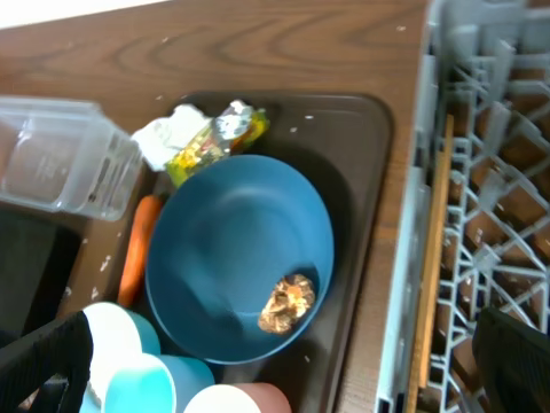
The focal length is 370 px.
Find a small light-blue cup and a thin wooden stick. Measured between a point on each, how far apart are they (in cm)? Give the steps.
Small light-blue cup: pixel (157, 382), depth: about 34.0 cm
Thin wooden stick: pixel (434, 235), depth: about 32.2 cm
Difference in the image plane: about 28.3 cm
Depth difference = 34.0 - 32.2 = 1.8 cm
Straight-line distance = sqrt(difference in the image plane^2 + depth difference^2) = sqrt(28.3^2 + 1.8^2) = 28.4 cm
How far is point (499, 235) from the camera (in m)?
0.322
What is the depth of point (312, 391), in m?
0.344
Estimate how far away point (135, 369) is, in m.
0.334
